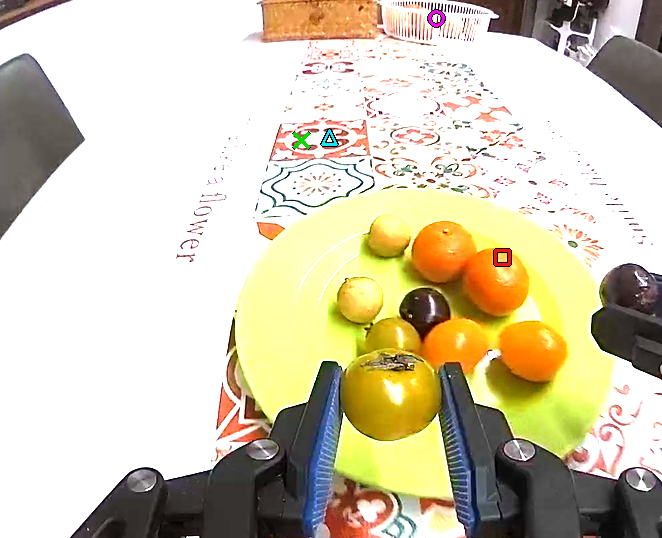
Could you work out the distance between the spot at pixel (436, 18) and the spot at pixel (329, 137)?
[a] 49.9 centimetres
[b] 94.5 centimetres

[a] 49.9 centimetres

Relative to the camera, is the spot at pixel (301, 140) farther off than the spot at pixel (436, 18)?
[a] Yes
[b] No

[b] No

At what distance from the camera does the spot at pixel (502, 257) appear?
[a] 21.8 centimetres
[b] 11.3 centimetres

[a] 21.8 centimetres

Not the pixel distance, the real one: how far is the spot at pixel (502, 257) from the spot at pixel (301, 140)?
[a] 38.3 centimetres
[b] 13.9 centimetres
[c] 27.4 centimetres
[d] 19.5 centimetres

[c] 27.4 centimetres

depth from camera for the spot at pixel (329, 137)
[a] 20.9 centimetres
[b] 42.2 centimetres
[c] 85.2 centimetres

[b] 42.2 centimetres

